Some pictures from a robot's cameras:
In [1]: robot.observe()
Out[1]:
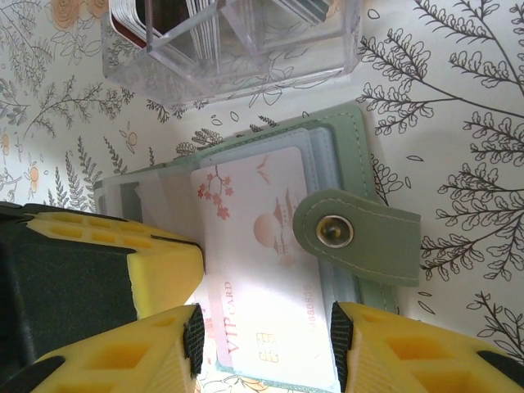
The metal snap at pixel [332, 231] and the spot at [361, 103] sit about 46mm from each other.
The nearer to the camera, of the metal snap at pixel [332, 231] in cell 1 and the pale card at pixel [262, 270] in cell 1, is the metal snap.
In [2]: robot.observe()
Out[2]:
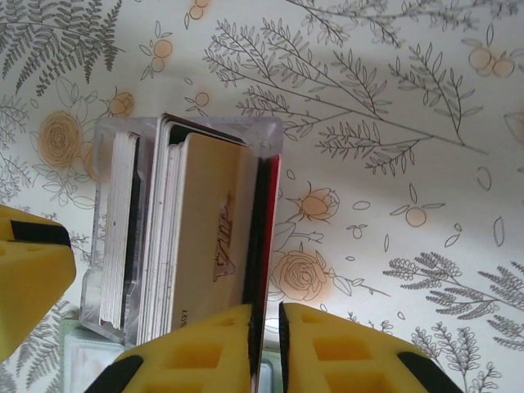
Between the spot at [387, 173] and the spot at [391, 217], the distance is 22mm.
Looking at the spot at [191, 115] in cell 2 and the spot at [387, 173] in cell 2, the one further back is the spot at [191, 115] in cell 2.
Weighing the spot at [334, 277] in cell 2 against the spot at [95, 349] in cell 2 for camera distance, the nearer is the spot at [334, 277] in cell 2.
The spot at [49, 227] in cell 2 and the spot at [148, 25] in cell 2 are 135mm apart.
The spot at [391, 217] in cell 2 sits 156mm from the camera.
